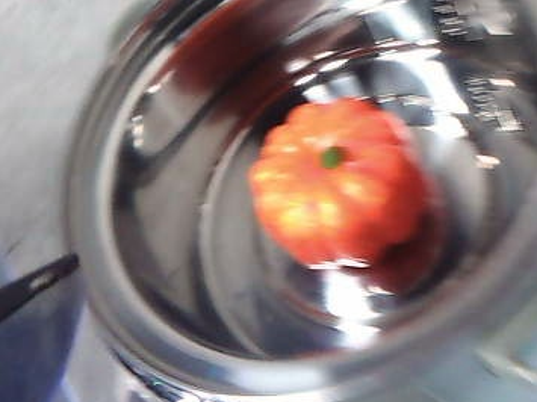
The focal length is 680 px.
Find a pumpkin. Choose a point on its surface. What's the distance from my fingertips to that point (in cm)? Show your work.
Where the fingertips would meet: at (324, 272), depth ≈ 13.4 cm
Pumpkin: at (336, 179), depth ≈ 29.7 cm
Ahead = object depth − fingertip depth = 29.7 − 13.4 = 16.3 cm
Right of the fingertips ≈ 0.5 cm
Down from the fingertips ≈ -0.9 cm
Straight-line distance = √(ahead² + right² + down²) = √(16.3² + 0.5² + (-0.9)²) = 16.3 cm
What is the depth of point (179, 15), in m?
0.354
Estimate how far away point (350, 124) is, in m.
0.309
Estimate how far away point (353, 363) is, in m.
0.221
